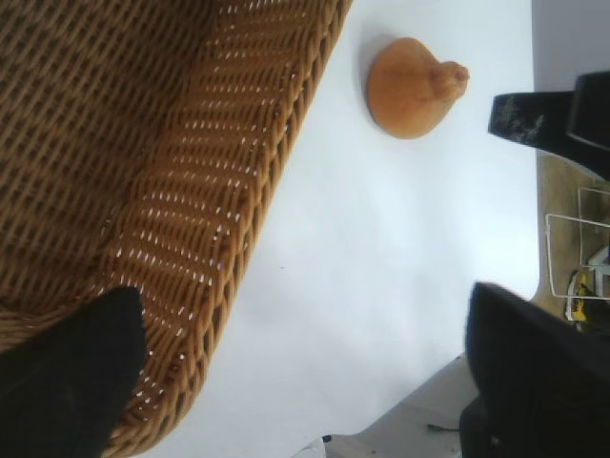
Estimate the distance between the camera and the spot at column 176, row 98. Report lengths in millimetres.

Seen from the camera, the spot at column 176, row 98 lies at a depth of 282 millimetres.

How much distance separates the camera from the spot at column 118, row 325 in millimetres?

From where the picture was taken, the spot at column 118, row 325 is about 101 millimetres away.

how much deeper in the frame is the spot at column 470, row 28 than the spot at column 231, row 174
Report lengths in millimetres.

Seen from the camera, the spot at column 470, row 28 lies further off than the spot at column 231, row 174 by about 273 millimetres.

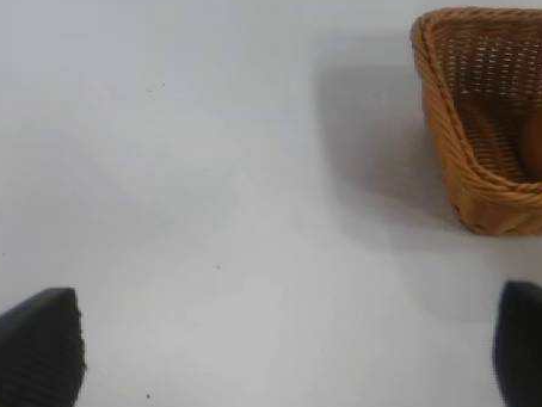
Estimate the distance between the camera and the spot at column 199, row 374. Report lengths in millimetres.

Seen from the camera, the spot at column 199, row 374 lies at a depth of 382 millimetres.

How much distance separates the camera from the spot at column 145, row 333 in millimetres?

From where the picture was taken, the spot at column 145, row 333 is about 397 millimetres away.

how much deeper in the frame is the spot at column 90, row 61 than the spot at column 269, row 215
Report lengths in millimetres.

Seen from the camera, the spot at column 90, row 61 lies further off than the spot at column 269, row 215 by about 94 millimetres.

